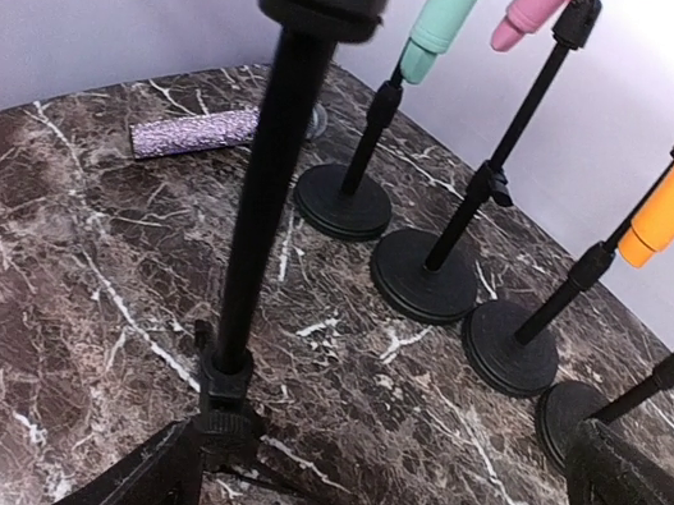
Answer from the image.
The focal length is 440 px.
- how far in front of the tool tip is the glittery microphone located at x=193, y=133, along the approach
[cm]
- Approximately 36.2 cm.
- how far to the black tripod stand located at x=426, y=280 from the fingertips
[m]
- Approximately 0.321 m.
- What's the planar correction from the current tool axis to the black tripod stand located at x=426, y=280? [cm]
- Right by 4.1 cm, down by 13.4 cm.
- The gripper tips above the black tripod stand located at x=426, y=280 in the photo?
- No.
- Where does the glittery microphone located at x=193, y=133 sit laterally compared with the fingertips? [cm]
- Left by 19.8 cm.
